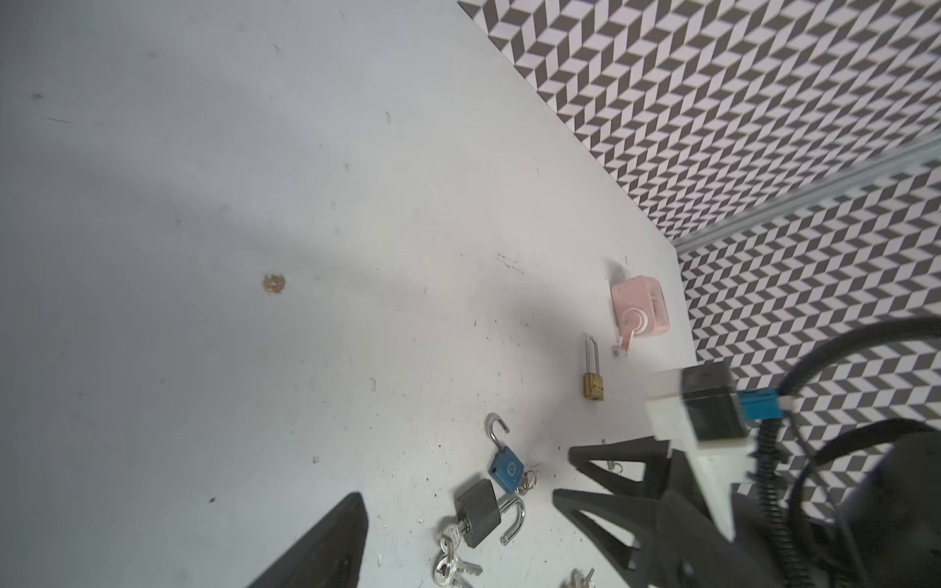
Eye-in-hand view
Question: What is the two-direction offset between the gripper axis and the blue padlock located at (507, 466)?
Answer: 0.002 metres to the right, then 0.126 metres down.

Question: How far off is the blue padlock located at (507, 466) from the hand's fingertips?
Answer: 0.179 metres.

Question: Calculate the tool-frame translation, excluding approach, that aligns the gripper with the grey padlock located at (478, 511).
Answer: 0.020 metres to the left, then 0.127 metres down.

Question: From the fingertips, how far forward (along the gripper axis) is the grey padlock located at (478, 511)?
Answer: 0.091 metres.

